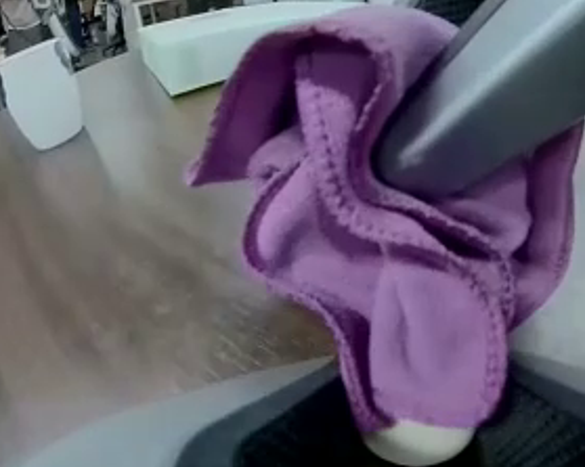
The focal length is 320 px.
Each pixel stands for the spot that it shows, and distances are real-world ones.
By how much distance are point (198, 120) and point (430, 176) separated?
26.6cm

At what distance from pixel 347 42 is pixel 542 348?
0.140 meters

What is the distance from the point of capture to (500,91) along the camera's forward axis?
6.4 centimetres

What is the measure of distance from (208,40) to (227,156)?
28.4 cm

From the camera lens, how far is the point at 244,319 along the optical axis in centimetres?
14.5

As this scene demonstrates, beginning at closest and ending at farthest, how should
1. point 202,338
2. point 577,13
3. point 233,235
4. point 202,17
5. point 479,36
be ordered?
1. point 577,13
2. point 479,36
3. point 202,338
4. point 233,235
5. point 202,17

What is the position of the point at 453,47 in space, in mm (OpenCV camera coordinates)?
(45, -58, 77)

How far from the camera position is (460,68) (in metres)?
0.073

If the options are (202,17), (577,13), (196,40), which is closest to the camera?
(577,13)

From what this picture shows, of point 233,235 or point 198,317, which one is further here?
point 233,235

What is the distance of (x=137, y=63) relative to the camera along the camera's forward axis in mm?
516

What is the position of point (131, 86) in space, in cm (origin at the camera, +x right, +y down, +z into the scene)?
(-23.1, -19.0, 42.0)

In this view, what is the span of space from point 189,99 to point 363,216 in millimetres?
319

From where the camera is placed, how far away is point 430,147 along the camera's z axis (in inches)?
3.30

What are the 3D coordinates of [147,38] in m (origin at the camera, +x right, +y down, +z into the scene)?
(-0.208, -0.247, 0.392)

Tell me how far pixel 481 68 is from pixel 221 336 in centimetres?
14.0

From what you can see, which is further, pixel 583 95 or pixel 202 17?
pixel 202 17

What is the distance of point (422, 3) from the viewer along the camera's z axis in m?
0.099

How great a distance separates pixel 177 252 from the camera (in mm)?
181

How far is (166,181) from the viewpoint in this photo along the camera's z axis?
9.20 inches

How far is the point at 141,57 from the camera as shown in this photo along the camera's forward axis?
54.9 cm

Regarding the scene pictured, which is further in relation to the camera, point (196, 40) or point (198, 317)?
point (196, 40)

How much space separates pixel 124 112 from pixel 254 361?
33.5 cm
